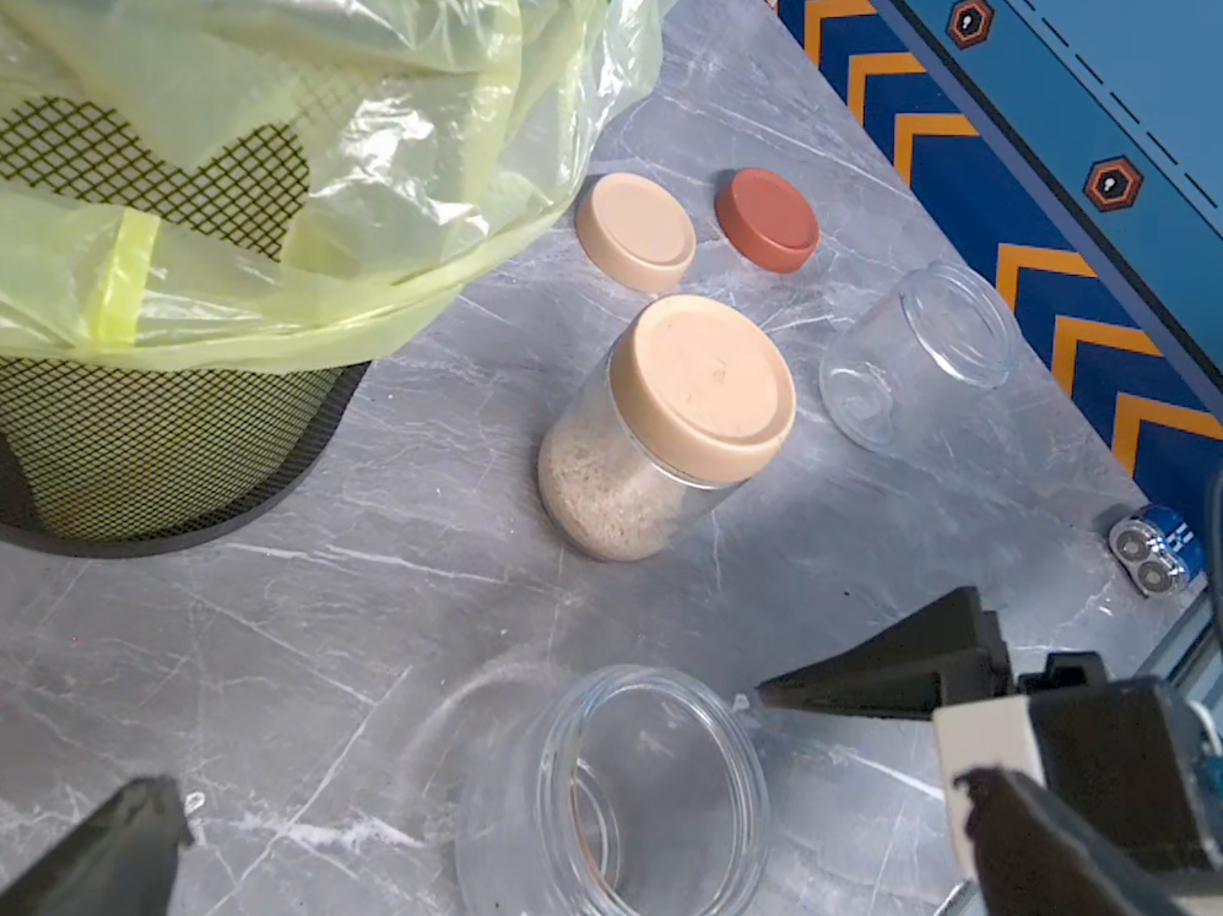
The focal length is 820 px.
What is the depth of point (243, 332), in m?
0.17
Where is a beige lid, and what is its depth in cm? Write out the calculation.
Location: (703, 388)
Endpoints: (628, 331), (779, 447)
Apparent size = √((779 - 628)² + (447 - 331)²) = 190 px
True size ≈ 7.8 cm
Distance from the camera = focal length · true size / apparent size = 820 · 7.8 / 190 = 33.7 cm
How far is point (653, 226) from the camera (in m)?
0.54
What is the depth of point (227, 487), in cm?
31.2
